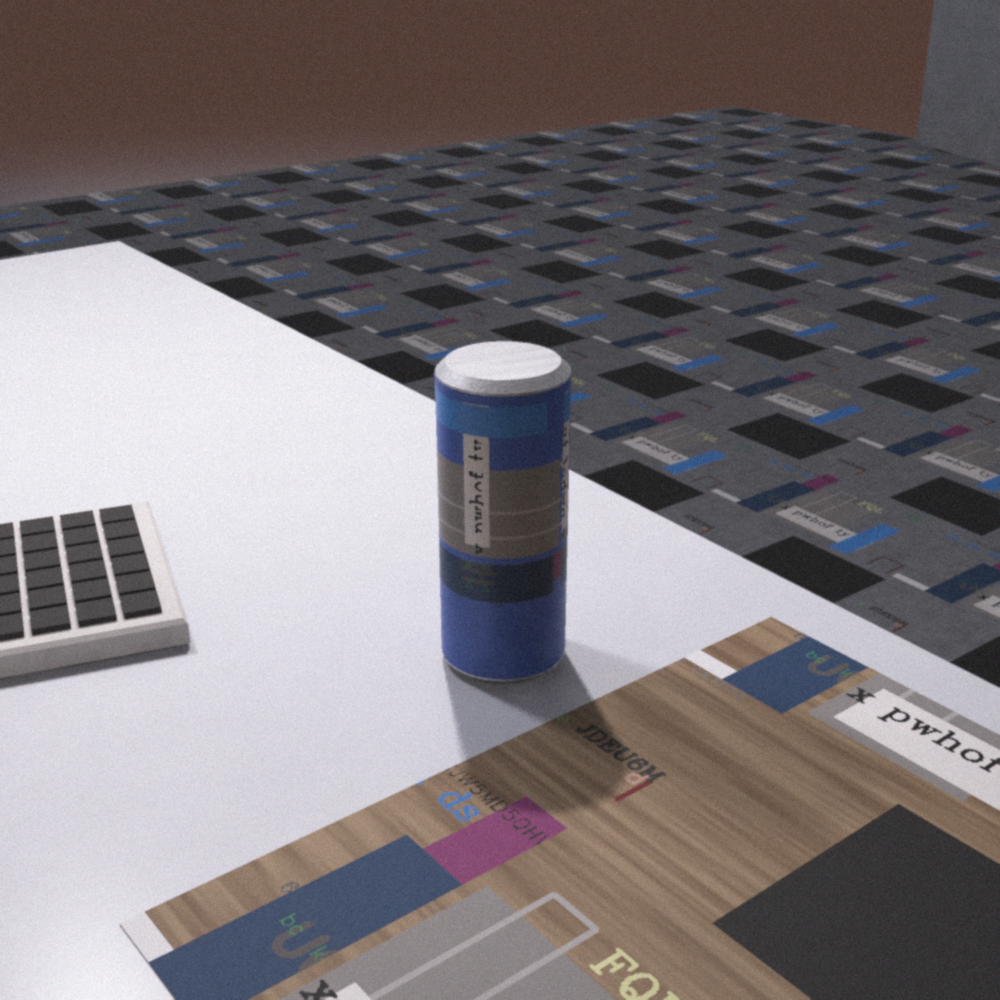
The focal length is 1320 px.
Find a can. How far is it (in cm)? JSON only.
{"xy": [503, 508], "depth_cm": 51.1}
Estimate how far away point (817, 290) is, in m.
3.484
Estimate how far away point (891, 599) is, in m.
1.999
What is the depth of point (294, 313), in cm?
331.1
